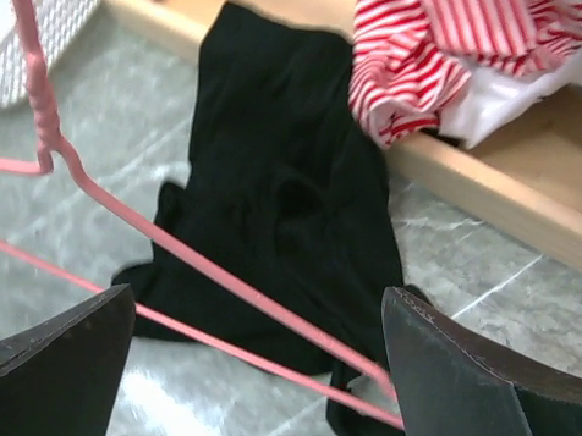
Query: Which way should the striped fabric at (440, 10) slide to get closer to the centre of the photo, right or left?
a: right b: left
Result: b
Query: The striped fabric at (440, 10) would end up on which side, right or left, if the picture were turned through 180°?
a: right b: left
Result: b
